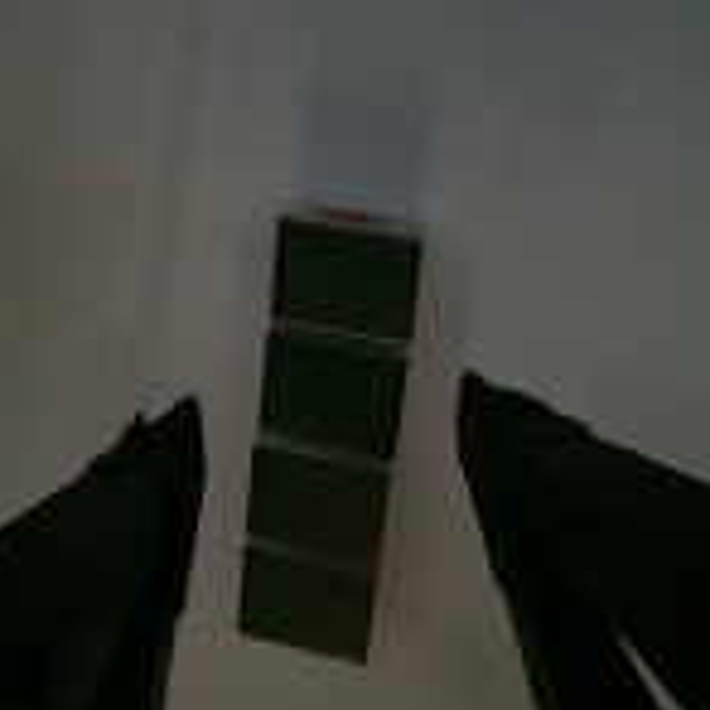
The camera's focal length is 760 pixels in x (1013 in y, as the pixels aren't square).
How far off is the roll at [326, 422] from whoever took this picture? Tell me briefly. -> 19.8 cm, roughly.
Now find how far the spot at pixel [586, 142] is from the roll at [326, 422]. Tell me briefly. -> Roughly 8.9 cm.
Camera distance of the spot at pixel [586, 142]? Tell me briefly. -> 20.5 cm or so.
